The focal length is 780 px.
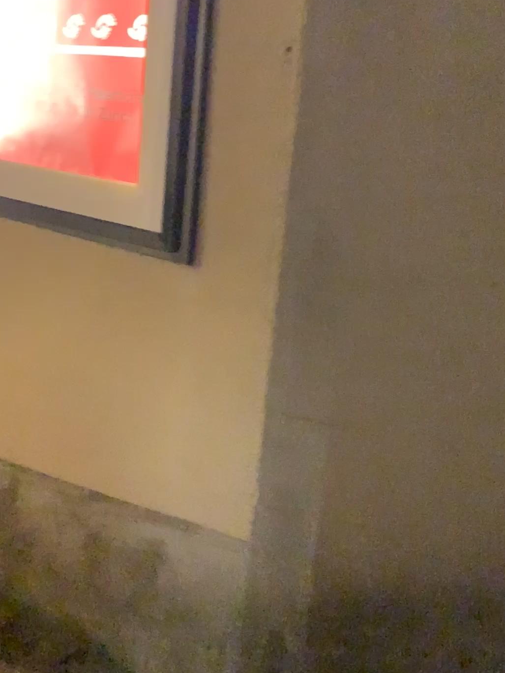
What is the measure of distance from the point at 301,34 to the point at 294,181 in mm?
244

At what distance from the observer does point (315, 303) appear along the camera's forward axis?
1375mm

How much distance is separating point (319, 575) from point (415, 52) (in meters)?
0.97

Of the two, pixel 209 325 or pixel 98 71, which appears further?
pixel 98 71

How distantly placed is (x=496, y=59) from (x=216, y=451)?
2.96 feet

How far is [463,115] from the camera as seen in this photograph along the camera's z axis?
1362mm

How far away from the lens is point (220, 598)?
162 centimetres

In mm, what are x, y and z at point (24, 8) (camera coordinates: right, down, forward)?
(-574, -827, 1943)

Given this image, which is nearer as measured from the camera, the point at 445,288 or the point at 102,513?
the point at 445,288

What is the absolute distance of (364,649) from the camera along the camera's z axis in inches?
63.6

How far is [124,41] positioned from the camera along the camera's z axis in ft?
5.51

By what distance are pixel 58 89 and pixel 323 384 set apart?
40.3 inches

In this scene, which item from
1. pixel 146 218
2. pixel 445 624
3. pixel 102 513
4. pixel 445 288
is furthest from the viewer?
pixel 102 513

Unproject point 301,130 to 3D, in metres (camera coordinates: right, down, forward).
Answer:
(0.08, -0.35, 1.31)

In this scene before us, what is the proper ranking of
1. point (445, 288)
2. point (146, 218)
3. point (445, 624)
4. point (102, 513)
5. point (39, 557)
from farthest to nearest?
point (39, 557) > point (102, 513) > point (445, 624) > point (146, 218) > point (445, 288)

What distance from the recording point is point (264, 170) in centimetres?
138

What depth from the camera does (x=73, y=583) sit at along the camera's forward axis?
1966mm

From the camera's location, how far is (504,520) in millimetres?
1713

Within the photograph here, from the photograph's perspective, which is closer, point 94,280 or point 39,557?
point 94,280

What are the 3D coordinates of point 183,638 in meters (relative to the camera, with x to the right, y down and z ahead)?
(-0.15, 0.64, 1.71)

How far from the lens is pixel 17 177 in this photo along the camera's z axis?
1.83 m

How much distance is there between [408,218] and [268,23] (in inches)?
16.4

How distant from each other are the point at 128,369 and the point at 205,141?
54cm
